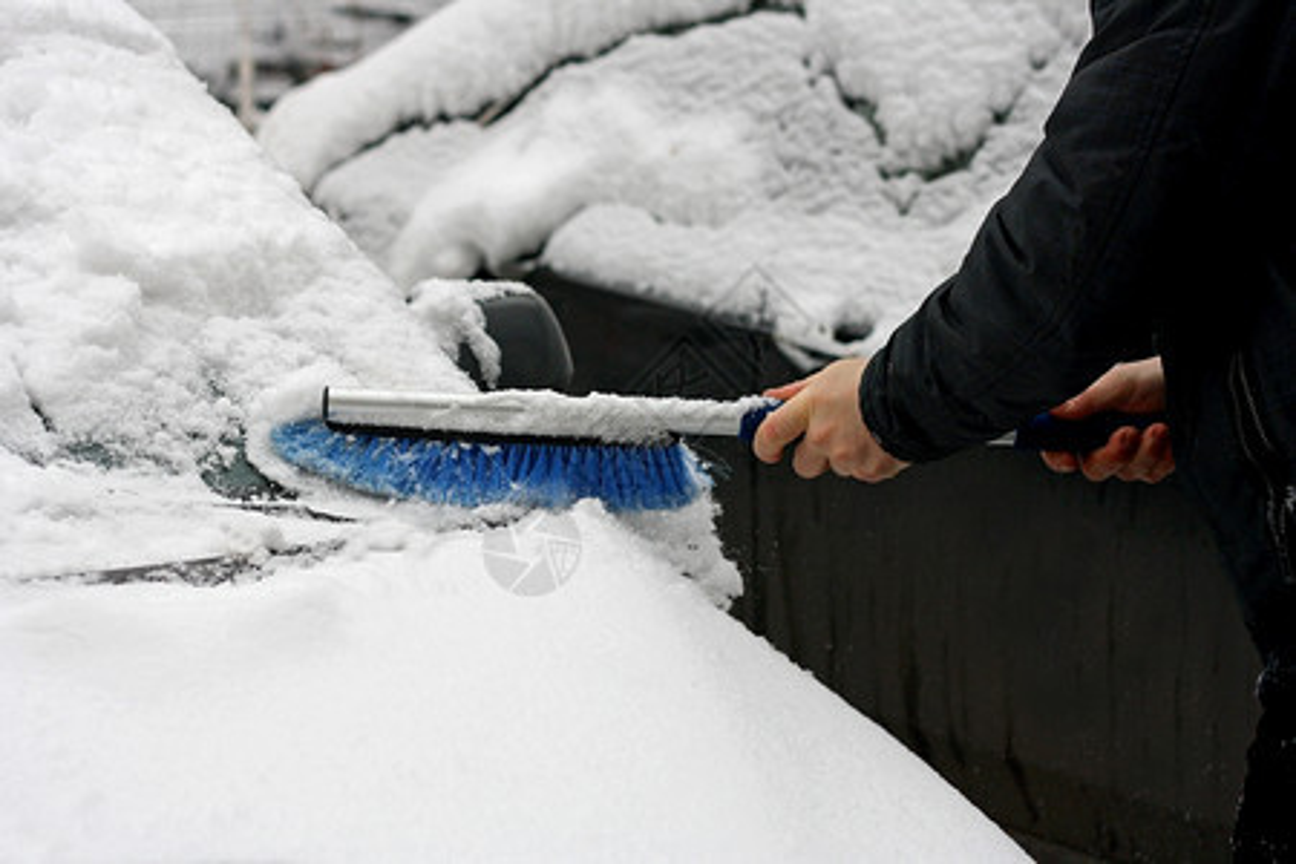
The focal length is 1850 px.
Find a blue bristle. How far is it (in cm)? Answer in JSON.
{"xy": [496, 468], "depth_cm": 127.5}
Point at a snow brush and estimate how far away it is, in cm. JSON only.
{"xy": [557, 442], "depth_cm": 129.5}
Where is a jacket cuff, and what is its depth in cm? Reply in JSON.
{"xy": [888, 416], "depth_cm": 119.9}
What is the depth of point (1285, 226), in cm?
107.8
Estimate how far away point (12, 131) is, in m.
1.36
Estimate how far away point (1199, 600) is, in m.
1.69
